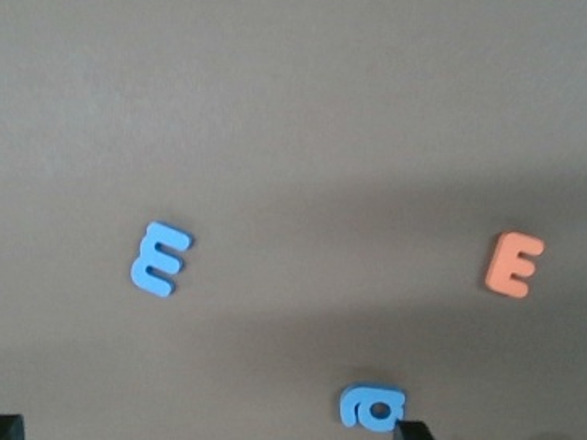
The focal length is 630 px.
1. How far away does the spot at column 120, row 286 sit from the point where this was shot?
around 34.2 cm
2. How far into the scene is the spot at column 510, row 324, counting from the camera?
around 34.1 cm
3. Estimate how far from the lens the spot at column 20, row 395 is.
around 35.0 cm
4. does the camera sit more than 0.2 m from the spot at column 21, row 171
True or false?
true
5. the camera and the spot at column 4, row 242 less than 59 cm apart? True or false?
true
